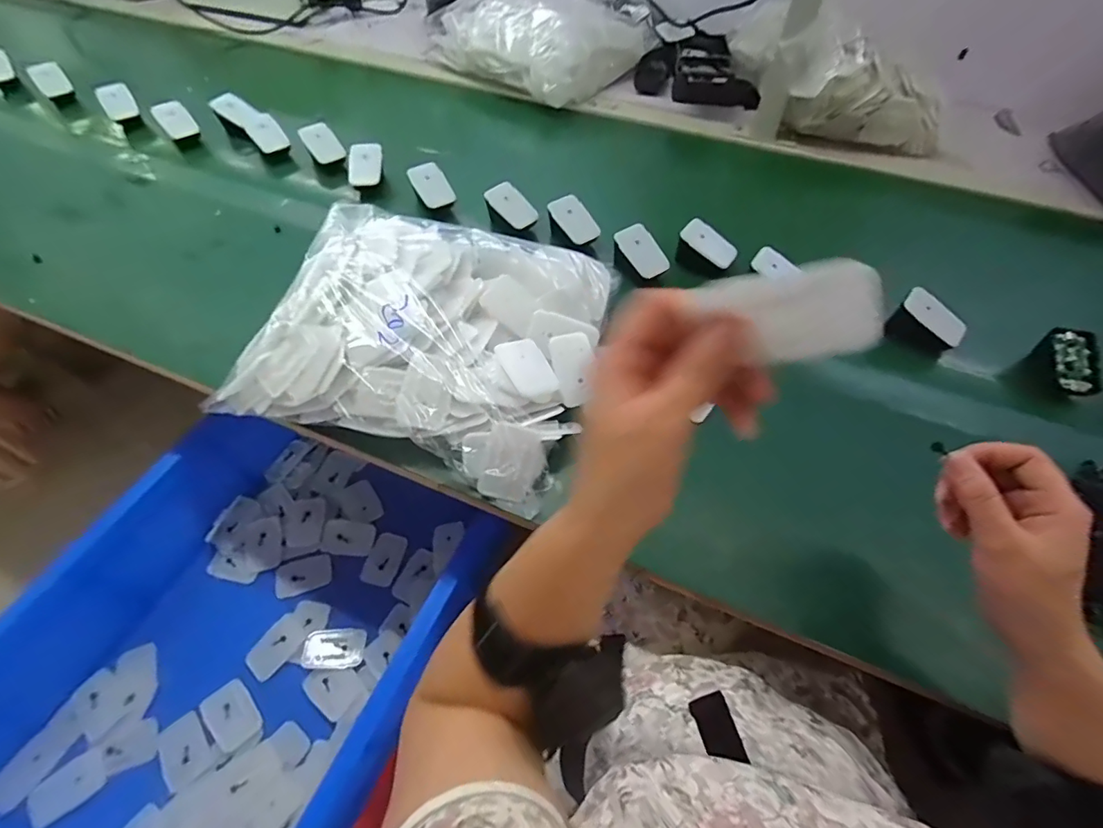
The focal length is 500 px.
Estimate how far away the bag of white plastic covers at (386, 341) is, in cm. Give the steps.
Opposite edges: (264, 322), (579, 428)
True span ≈ 33.7 cm
Span in the image = √((579 - 264)² + (428 - 322)²) = 332 px
Depth = focal length × true span / span in the image = 500 × 33.7 / 332 = 50.8 cm
